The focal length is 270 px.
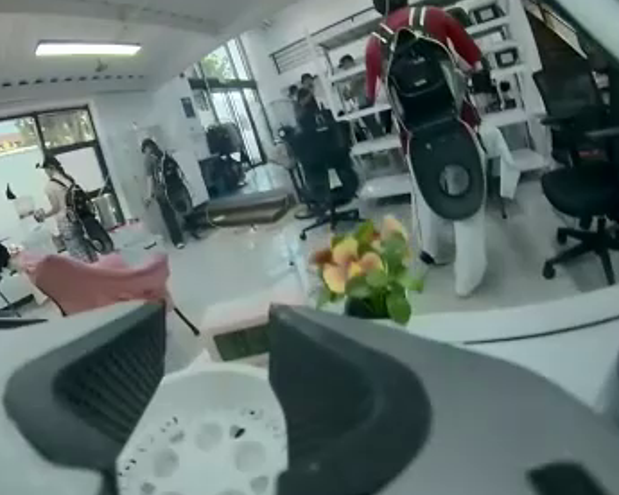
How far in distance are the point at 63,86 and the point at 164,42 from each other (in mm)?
1704

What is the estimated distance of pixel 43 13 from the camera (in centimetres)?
90.9

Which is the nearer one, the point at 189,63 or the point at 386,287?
the point at 386,287

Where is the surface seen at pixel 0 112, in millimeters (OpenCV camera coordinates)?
(-3862, -1546, 1669)

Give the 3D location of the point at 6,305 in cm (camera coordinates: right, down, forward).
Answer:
(-332.5, 98.1, 194.1)

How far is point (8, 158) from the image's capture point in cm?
196.6

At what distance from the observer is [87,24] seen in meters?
1.397

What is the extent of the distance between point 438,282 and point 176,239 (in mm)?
3160

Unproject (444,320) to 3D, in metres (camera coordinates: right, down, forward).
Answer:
(0.165, 0.091, 0.347)

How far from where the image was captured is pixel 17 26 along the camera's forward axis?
0.878m

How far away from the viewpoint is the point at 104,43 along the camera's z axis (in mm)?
1619

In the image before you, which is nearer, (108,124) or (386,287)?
(386,287)

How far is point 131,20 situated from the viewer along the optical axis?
66.41 inches

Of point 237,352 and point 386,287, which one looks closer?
point 386,287

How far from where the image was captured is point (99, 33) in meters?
1.655

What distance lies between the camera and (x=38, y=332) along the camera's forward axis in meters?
0.053

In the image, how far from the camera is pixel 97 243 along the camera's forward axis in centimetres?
217.4

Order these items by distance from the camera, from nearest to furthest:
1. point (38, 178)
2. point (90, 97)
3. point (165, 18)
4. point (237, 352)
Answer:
point (237, 352)
point (165, 18)
point (38, 178)
point (90, 97)

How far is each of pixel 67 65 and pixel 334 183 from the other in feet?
11.924

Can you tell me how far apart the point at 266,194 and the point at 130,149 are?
2218mm

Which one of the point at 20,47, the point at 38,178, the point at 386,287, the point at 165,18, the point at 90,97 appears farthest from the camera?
the point at 90,97

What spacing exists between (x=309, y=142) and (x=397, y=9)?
1.217 metres

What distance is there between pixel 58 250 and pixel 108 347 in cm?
370.0
